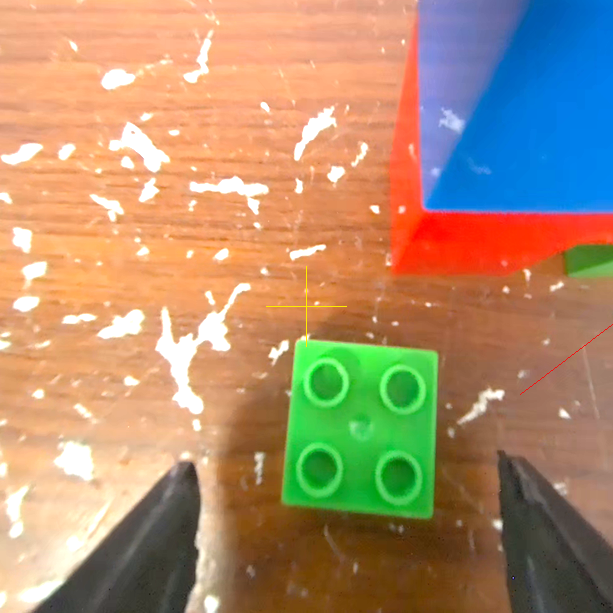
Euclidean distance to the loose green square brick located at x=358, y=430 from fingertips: 1.7 cm
